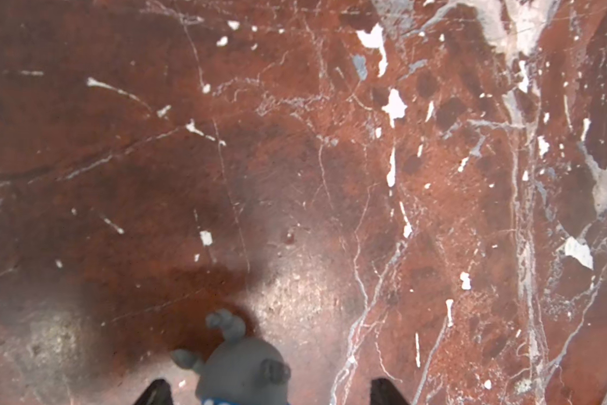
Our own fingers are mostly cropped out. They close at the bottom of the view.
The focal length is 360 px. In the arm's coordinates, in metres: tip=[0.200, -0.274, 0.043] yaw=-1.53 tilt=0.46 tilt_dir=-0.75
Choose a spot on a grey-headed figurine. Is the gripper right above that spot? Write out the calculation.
Grey-headed figurine: pixel (247, 389)
Going straight down, the gripper lands at: (252, 372)
Offset right in the image ~ -0.002 m
Offset up in the image ~ -0.004 m
Image right, in the arm's axes = (cos(yaw), sin(yaw)) = (cos(-1.53), sin(-1.53)) = (0.041, -0.999)
Image up, in the arm's axes = (-sin(yaw), cos(yaw)) = (0.999, 0.041)
Move = offset right * image right + offset up * image up = -0.002 * (0.041, -0.999) + (-0.004) * (0.999, 0.041) = (-0.004, 0.002) m
Target = tip + move = (0.200, -0.274) + (-0.004, 0.002) = (0.196, -0.272) m
Length of the move = sqrt((-0.004)**2 + 0.002**2) = 0.004 m
Lined up (within 0.02 m)? 0.004 < 0.02, so yes
